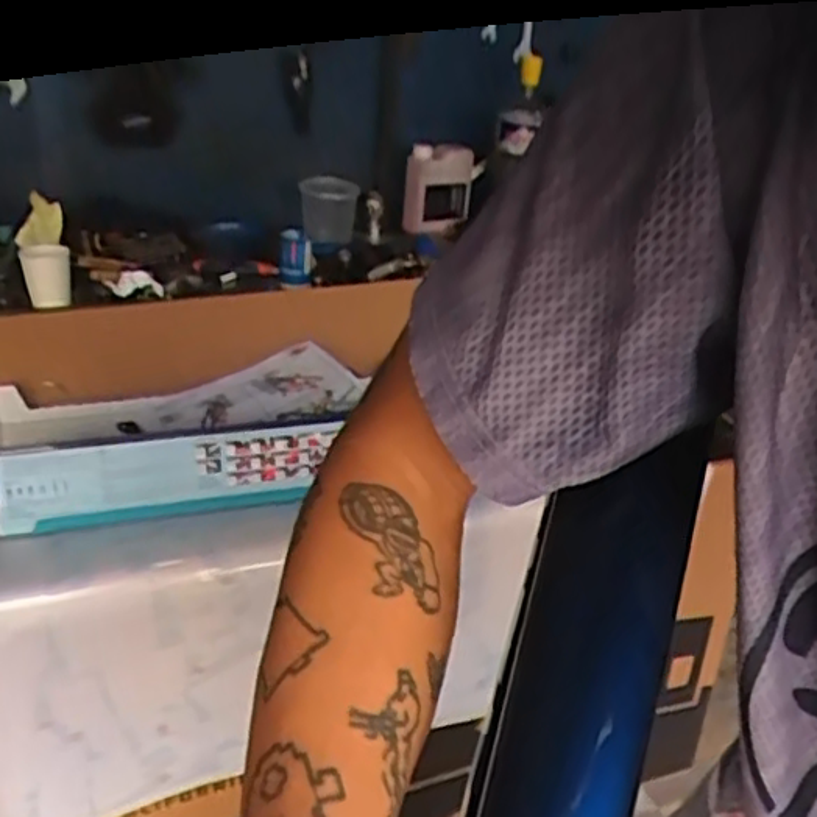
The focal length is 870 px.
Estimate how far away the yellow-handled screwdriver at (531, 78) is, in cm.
161.0
